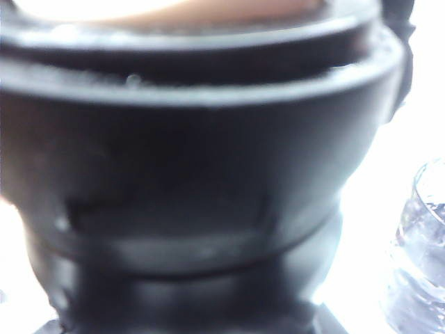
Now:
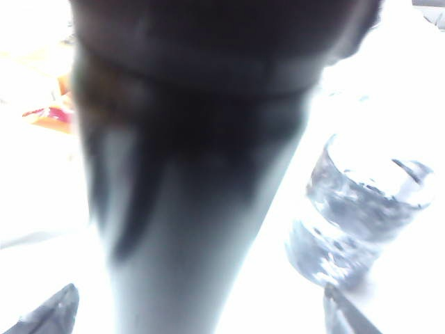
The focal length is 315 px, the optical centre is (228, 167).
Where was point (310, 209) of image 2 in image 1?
[405, 263]
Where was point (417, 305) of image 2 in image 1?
out of view
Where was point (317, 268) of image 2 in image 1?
[424, 331]
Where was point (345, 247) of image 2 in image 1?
out of view
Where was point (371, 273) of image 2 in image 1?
out of view
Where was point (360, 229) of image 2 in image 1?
out of view
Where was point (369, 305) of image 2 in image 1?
out of view
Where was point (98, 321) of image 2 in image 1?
out of view
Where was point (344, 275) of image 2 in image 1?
out of view
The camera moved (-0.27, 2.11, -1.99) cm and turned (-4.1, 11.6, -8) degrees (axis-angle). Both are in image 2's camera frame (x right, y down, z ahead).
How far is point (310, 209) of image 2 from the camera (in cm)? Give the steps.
In image 1: (405, 263)
Lens distortion: small
Without the rotation = (405, 263) rotated by (4.1, -11.6, 8) degrees = (315, 249)
Shift in y = 249 − 209 = 40 px
Pixels from centre = 249 − 167 = 82 px
Depth = (focal length × move down − pixels from centre × move ahead) ÷ shift = (315 × 2.11 − 82 × (-1.99)) ÷ 40 = (664.65 − (-163.18)) ÷ 40 = 827.83 ÷ 40 = 20.7 cm
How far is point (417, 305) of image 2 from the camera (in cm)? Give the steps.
In image 1: out of view, so can't triangulate
Depth ≈ 24.8 cm
